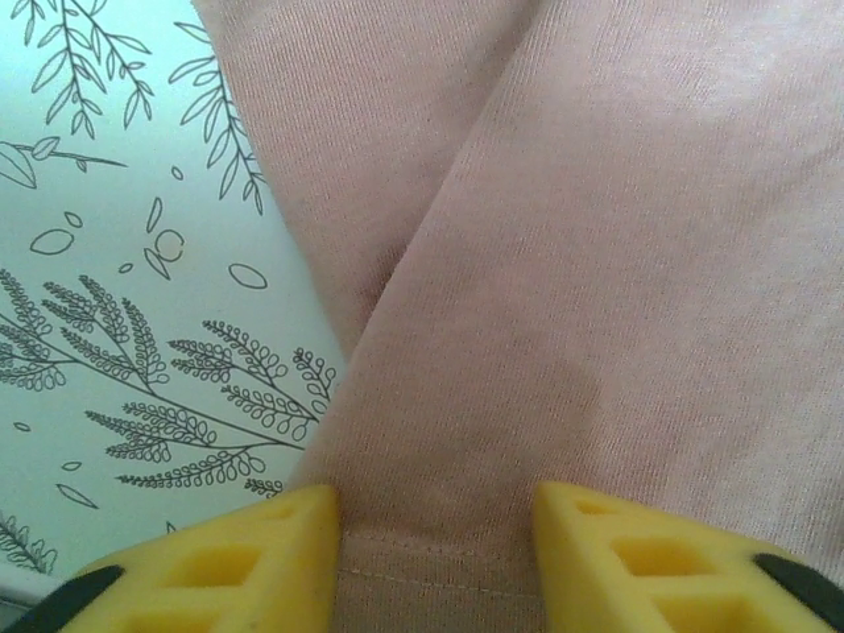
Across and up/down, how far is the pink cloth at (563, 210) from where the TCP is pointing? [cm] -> 2.3 right and 4.8 up
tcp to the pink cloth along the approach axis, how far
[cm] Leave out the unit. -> 2.4
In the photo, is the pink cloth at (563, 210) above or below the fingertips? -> above
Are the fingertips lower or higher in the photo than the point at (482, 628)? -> higher
